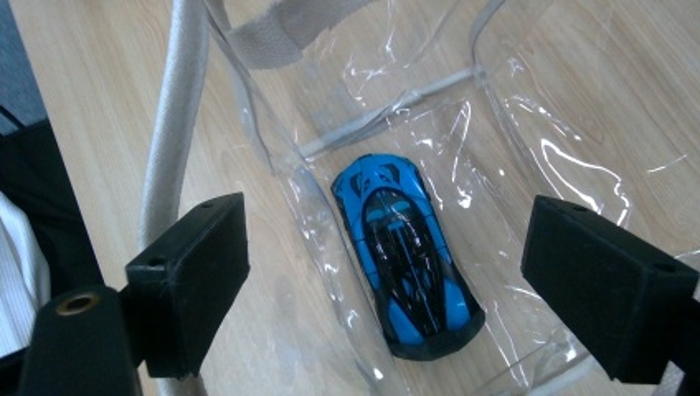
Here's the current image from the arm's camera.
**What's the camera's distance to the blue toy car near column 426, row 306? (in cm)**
24.1 cm

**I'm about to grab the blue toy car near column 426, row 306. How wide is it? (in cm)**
6.2 cm

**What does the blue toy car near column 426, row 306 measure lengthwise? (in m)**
0.150 m

